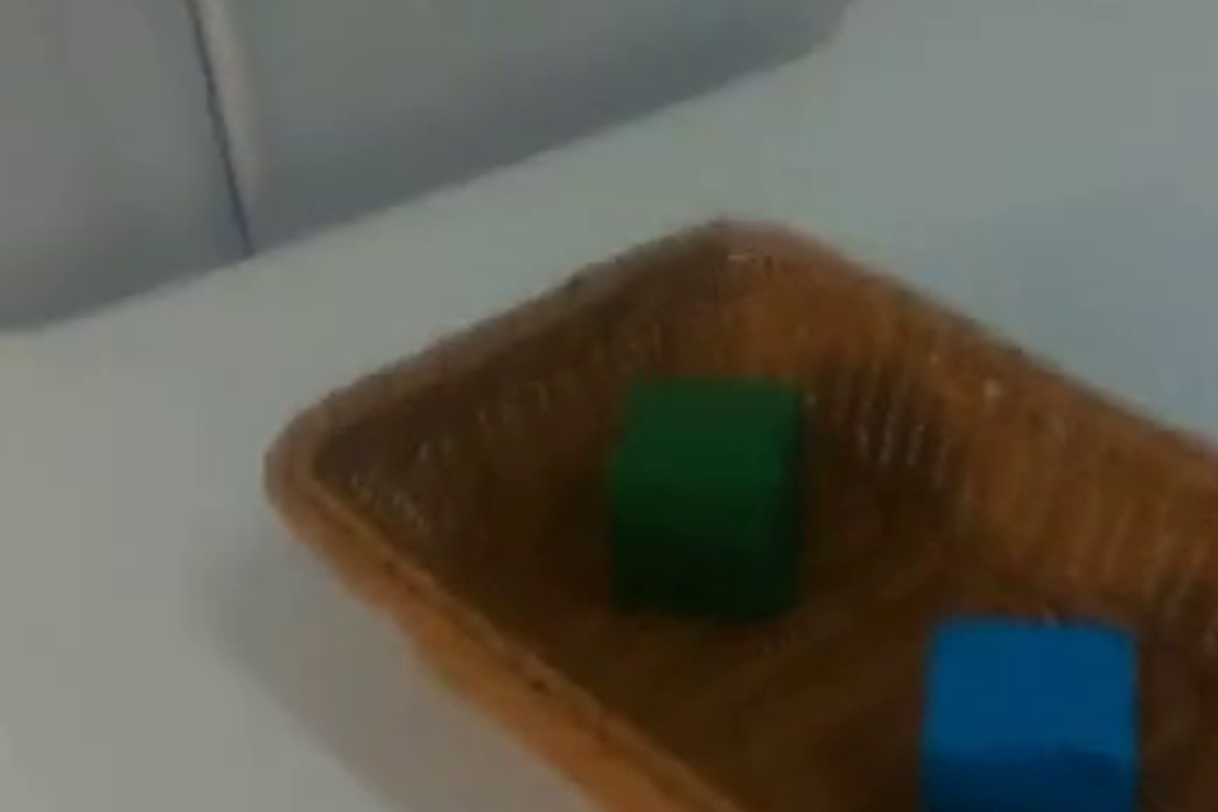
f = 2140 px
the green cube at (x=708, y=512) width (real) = 5.1 cm
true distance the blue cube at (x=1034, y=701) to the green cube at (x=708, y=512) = 11.7 cm
